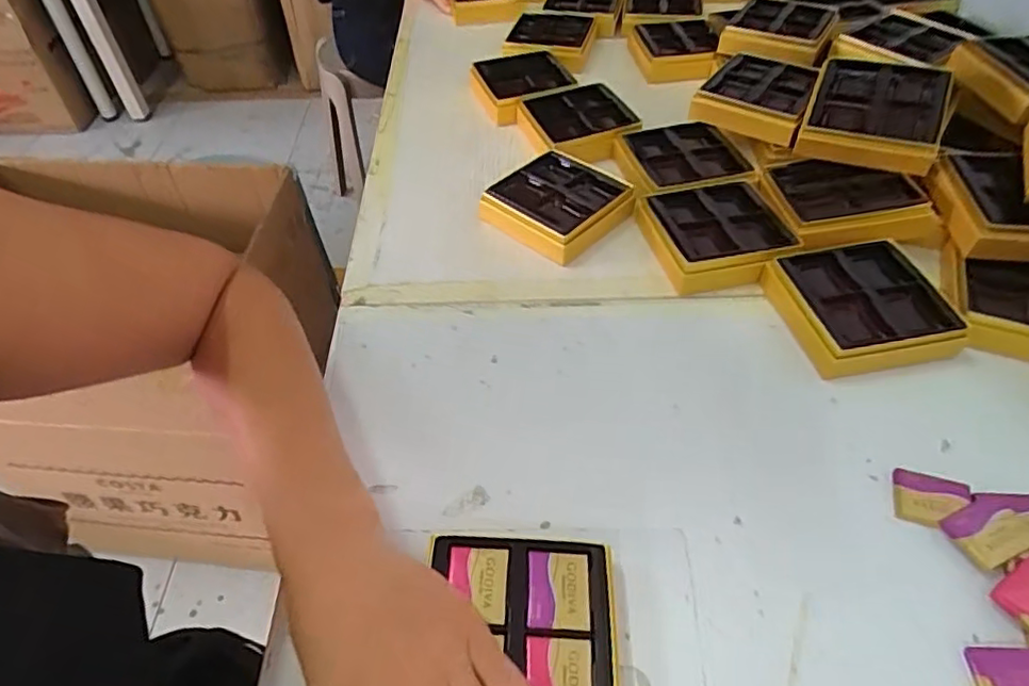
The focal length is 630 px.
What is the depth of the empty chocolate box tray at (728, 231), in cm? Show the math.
Opposite edges: (651, 247), (786, 225)
True span ≈ 11.1 cm
Apparent span = √((786 − 651)² + (247 − 225)²) = 137 px
Distance from the camera = focal length × true span / apparent span = 630 × 11.1 / 137 = 51.0 cm
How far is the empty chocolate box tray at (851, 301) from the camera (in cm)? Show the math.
Opposite edges: (762, 273), (966, 344)
True span ≈ 15.4 cm
Apparent span = √((966 − 762)² + (344 − 273)²) = 216 px
Distance from the camera = focal length × true span / apparent span = 630 × 15.4 / 216 = 44.9 cm
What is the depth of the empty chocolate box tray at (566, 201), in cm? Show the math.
Opposite edges: (479, 211), (634, 198)
True span ≈ 13.6 cm
Apparent span = √((634 − 479)² + (211 − 198)²) = 156 px
Distance from the camera = focal length × true span / apparent span = 630 × 13.6 / 156 = 54.9 cm
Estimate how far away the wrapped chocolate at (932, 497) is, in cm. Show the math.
Opposite edges: (891, 478), (972, 497)
True span ≈ 4.8 cm
Apparent span = √((972 − 891)² + (497 − 478)²) = 83 px
Distance from the camera = focal length × true span / apparent span = 630 × 4.8 / 83 = 36.4 cm
